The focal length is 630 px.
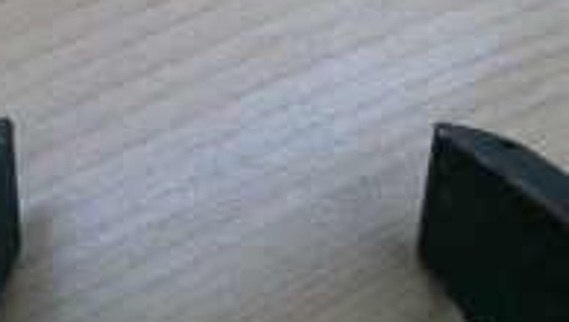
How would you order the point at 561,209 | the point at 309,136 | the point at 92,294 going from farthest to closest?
the point at 309,136 > the point at 92,294 > the point at 561,209

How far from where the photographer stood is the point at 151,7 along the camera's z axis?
126 mm

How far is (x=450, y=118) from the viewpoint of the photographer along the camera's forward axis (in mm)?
126

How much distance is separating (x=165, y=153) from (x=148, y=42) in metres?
0.025

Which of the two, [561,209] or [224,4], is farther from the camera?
[224,4]

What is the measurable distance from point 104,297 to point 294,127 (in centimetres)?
4.6

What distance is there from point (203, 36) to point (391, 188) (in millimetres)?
46

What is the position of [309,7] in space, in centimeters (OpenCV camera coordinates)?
(0.5, -3.2, 13.3)

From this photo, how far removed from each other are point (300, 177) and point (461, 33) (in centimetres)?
4.8

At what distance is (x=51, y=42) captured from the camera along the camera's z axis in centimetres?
11.8

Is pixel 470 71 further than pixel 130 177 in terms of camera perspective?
Yes

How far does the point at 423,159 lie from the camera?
0.397ft

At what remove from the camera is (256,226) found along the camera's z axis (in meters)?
0.109

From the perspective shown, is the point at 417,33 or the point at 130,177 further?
the point at 417,33

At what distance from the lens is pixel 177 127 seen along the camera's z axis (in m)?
0.115

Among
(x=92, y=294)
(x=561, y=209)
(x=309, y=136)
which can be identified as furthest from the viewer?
(x=309, y=136)

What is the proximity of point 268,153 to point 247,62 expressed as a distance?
0.066 feet

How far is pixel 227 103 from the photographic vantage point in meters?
0.119

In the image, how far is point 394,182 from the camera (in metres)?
0.118

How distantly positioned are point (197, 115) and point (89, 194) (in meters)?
0.025

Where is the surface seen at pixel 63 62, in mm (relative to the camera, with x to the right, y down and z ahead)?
(-43, -19, 117)

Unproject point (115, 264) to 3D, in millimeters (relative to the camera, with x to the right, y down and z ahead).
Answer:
(-28, 17, 102)

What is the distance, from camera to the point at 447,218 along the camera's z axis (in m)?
0.091
